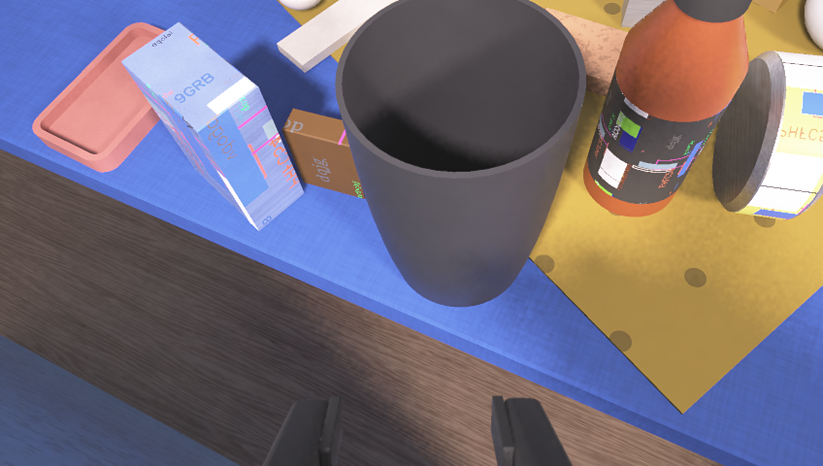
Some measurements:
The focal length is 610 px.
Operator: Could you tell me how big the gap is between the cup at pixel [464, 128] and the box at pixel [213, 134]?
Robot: 2.3 inches
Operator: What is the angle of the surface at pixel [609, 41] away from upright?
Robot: 90°
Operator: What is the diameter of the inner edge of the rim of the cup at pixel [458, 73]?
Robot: 3.5 inches
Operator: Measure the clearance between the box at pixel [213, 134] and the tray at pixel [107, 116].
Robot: 1.9 inches
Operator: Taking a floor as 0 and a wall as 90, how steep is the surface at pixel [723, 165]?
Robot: 90°
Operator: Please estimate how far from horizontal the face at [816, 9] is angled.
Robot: 88°
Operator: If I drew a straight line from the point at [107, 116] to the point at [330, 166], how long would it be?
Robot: 6.9 inches
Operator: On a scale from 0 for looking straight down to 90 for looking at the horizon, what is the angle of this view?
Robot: 28°
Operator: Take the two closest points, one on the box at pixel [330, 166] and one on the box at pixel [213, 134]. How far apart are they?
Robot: 0.2 inches
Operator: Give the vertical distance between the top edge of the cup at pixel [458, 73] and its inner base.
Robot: 5.4 inches
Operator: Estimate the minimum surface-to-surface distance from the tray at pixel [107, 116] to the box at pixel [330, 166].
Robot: 4.6 inches
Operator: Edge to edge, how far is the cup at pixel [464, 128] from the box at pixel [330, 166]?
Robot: 0.9 inches
